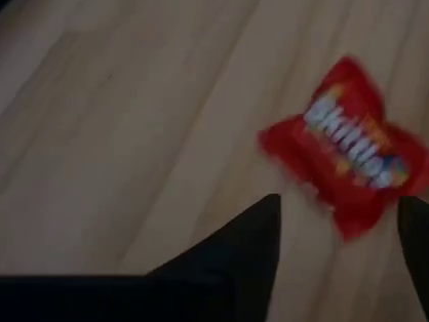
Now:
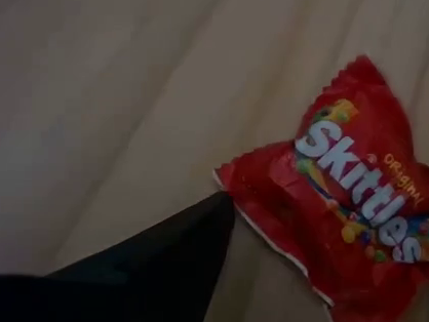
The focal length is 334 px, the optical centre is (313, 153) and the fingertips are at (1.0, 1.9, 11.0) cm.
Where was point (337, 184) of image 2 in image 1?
[332, 138]
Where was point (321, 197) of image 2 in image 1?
[322, 147]
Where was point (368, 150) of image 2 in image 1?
[353, 114]
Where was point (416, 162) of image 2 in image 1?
[386, 121]
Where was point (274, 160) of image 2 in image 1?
[292, 126]
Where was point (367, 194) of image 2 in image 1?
[352, 144]
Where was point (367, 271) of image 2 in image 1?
[355, 192]
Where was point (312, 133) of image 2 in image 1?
[315, 107]
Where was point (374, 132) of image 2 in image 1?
[356, 103]
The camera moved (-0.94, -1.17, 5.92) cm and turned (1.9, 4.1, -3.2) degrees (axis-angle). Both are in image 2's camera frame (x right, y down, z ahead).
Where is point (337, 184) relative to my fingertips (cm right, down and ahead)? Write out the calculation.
Match in image 1: (332, 138)
Lens distortion: small
With the camera's turn undone = (332, 138) rotated by (-1.9, -4.1, 3.2) degrees = (309, 150)
Shift in y = 150 - 184 = -34 px
Pixels from centre = 150 - 153 = -3 px
Depth = (focal length * move down - pixels from centre * move ahead) / shift = (334 * (-1.17) - (-3) * 5.92) / (-34) = (-390.78 - (-17.76)) / (-34) = -373.02 / (-34) = 11.0 cm
Right of the camera = (x - centre x) * depth / focal length = (337 - 313) * 11.0 / 334 = 0.8 cm
Down from the camera = (y - centre y) * depth / focal length = (184 - 153) * 11.0 / 334 = 1.0 cm
From the fingertips = (right, down, depth) - fingertips = (0.8, 1.0, 11.0) - (1.0, 1.9, 11.0) = (-0.2, -0.9, 0.0) cm
Would the fingertips close on that exact spot? yes
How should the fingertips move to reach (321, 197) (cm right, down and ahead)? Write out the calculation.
Match in image 1: (322, 147)
Lens distortion: small
With the camera's turn undone = (322, 147) rotated by (-1.9, -4.1, 3.2) degrees = (298, 158)
Shift in y = 158 - 197 = -39 px
Pixels from centre = 158 - 153 = 5 px
Depth = (focal length * move down - pixels from centre * move ahead) / shift = (334 * (-1.17) - 5 * 5.92) / (-39) = (-390.78 - 29.6) / (-39) = -420.38 / (-39) = 10.8 cm
Right of the camera = (x - centre x) * depth / focal length = (321 - 313) * 10.8 / 334 = 0.3 cm
Down from the camera = (y - centre y) * depth / focal length = (197 - 153) * 10.8 / 334 = 1.4 cm
From the fingertips = (right, down, depth) - fingertips = (0.3, 1.4, 10.8) - (1.0, 1.9, 11.0) = (-0.7, -0.5, -0.2) cm
Would the fingertips close on that exact spot? yes
